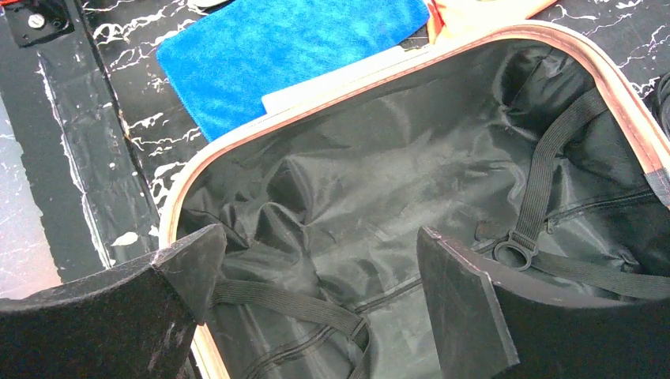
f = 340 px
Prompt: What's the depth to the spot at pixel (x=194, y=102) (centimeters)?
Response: Roughly 39.7 centimeters from the viewpoint.

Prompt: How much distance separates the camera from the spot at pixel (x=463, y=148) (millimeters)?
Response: 384 millimeters.

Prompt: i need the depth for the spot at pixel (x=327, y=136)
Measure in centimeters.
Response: It's about 34.6 centimeters away.

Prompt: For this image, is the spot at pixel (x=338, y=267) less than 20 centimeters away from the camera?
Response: no

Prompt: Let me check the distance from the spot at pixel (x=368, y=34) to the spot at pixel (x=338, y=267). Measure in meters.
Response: Approximately 0.275 meters.

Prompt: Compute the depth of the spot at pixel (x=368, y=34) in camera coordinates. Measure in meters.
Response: About 0.409 meters from the camera.

